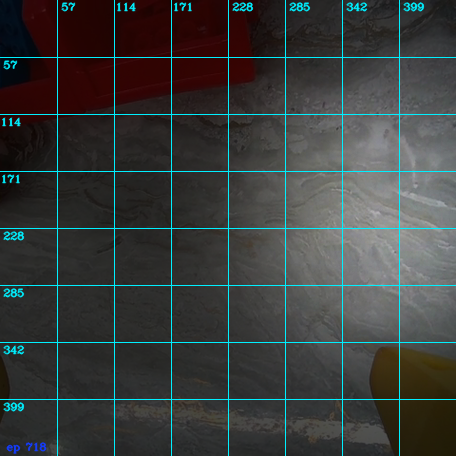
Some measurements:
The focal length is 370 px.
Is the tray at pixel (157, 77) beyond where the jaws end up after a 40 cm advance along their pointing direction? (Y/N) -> N.
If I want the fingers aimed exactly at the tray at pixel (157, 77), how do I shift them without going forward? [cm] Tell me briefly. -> It needs 1.8 cm left and 5.9 cm up.
